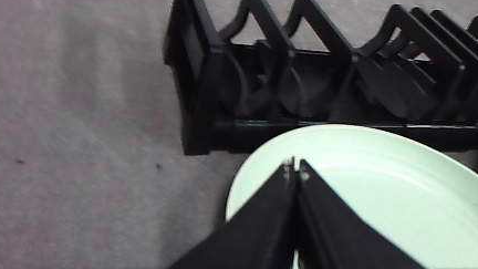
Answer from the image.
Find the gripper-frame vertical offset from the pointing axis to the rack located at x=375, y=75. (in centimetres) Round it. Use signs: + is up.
-8

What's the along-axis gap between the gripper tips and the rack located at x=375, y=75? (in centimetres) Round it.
30

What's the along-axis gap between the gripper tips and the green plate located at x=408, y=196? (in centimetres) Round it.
18

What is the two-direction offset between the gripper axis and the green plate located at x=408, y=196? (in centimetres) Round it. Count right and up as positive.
[8, -13]

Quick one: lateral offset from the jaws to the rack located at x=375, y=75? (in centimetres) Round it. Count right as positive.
7

